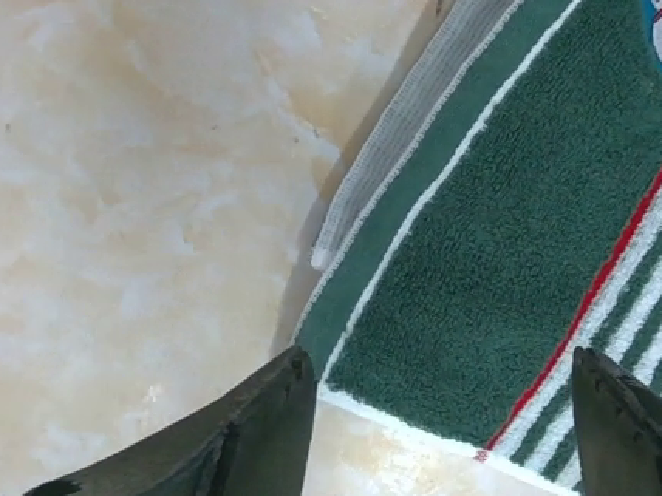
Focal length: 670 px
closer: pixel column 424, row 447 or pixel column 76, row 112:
pixel column 76, row 112
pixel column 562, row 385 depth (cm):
23.6
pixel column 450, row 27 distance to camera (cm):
20.9
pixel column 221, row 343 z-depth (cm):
22.1
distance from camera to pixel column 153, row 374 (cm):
22.0
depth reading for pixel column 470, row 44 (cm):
20.9
